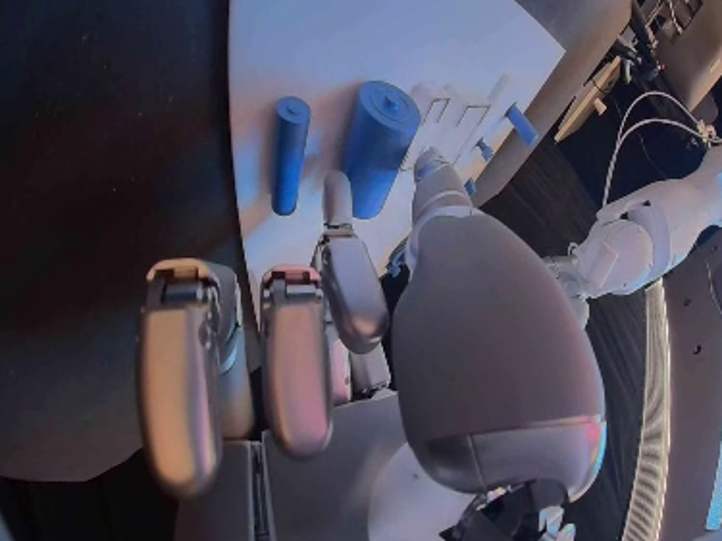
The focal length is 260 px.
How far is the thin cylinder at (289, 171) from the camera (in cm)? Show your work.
True span ≈ 4.8 cm
Endpoints: (288, 214), (292, 97)
Span in pixels = √((292 - 288)² + (214 - 97)²) = 117 px
Distance from the camera = focal length × true span / span in pixels = 260 × 4.8 / 117 = 10.7 cm
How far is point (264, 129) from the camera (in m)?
0.105
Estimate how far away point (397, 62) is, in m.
0.128
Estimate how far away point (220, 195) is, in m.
0.113
